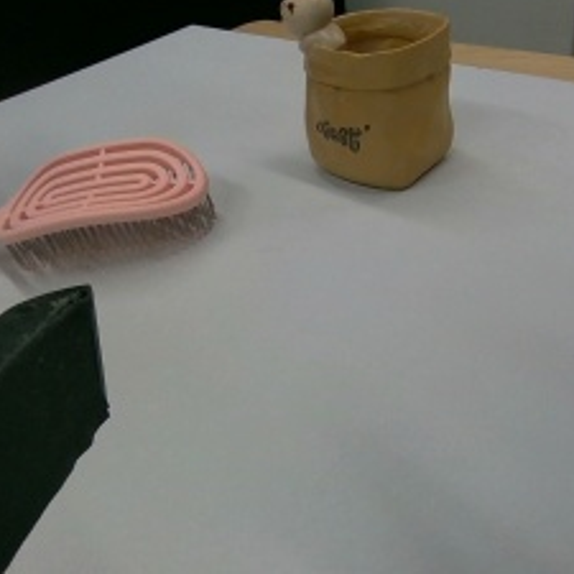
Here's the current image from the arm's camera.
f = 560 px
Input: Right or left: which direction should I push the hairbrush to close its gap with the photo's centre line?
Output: Right.
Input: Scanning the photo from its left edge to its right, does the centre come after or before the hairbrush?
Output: After.
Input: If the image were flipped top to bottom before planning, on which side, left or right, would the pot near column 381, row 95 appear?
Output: Right.
